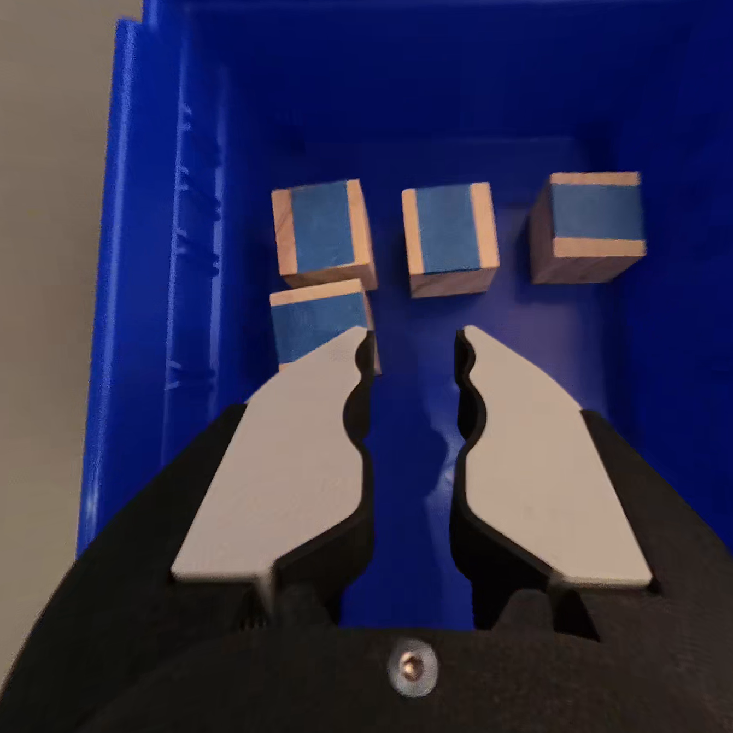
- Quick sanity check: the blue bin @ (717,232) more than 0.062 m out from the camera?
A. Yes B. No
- A
